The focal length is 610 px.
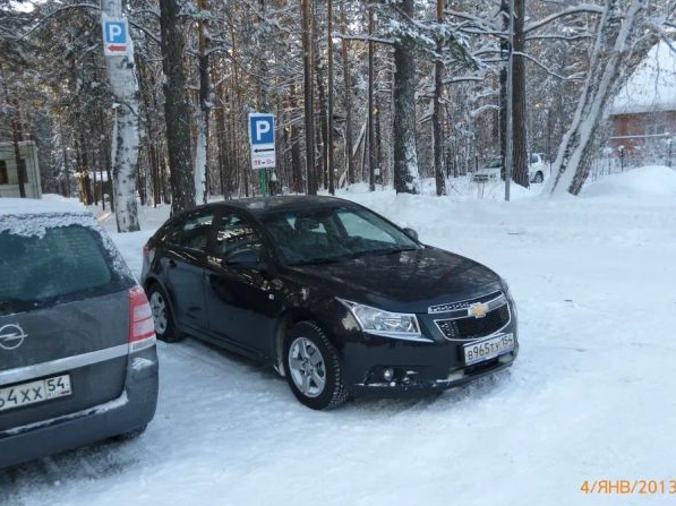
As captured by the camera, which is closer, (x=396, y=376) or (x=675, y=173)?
(x=396, y=376)

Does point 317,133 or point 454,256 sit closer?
point 454,256

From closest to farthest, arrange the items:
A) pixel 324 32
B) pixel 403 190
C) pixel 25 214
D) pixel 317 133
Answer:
pixel 25 214
pixel 403 190
pixel 324 32
pixel 317 133

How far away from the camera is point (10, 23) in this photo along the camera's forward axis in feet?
66.5

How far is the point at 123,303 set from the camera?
3.59 meters

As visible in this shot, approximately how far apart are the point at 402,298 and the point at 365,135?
42005 millimetres

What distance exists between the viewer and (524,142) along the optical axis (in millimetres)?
18807

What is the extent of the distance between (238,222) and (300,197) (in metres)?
0.81

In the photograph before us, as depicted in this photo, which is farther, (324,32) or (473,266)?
(324,32)

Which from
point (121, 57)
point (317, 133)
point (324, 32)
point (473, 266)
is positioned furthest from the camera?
point (317, 133)

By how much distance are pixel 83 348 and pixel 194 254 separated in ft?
7.96

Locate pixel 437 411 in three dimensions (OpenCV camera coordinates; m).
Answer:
(0.71, 1.12, 4.28)

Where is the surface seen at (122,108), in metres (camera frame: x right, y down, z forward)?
(-4.63, -3.12, 13.08)

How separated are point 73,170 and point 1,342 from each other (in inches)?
2893

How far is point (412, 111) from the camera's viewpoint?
14864mm

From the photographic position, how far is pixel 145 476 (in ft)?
11.8

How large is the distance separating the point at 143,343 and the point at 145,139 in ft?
90.4

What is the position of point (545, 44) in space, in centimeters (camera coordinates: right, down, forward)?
(1205, -1211, 3520)

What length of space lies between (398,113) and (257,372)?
1075 cm

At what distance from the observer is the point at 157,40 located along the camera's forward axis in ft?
61.8

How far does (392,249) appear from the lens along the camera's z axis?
540cm

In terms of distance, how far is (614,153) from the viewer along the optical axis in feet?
96.0

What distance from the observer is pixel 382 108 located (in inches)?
1709
